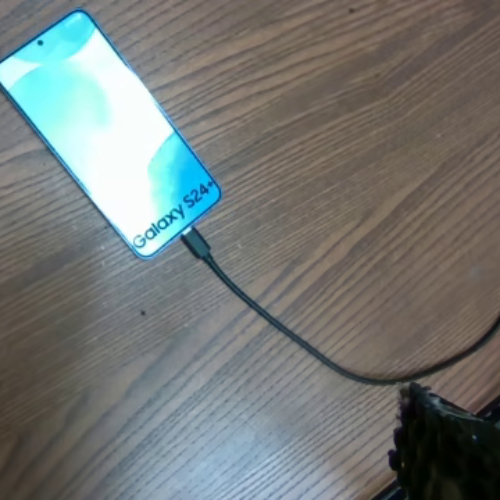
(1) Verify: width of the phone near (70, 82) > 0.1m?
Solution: No
